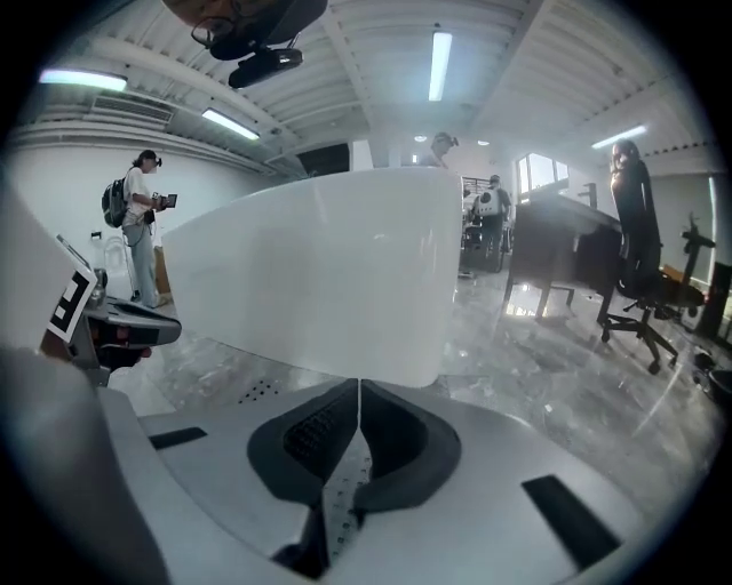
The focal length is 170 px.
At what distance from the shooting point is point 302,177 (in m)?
4.66

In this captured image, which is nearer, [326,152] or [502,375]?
[502,375]

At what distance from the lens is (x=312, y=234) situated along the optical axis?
15.32 inches

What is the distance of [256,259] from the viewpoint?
1.483 feet

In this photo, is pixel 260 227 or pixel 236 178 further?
pixel 236 178

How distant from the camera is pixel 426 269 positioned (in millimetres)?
356

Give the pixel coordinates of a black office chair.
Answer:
(641, 253)

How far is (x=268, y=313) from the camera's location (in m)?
0.50

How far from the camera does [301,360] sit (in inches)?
20.85

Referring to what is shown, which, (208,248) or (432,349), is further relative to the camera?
(208,248)

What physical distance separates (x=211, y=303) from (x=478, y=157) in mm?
8205

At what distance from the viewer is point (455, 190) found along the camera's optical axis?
30.0cm

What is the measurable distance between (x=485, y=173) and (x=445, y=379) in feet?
26.67

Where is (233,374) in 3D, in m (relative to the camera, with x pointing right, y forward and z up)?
(-0.449, 0.485, -0.275)

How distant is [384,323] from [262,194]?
0.47m

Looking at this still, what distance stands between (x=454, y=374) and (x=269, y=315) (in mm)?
623

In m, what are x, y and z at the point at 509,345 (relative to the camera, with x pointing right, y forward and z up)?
(0.638, 0.600, -0.219)

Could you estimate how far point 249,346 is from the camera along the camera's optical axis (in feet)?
1.93
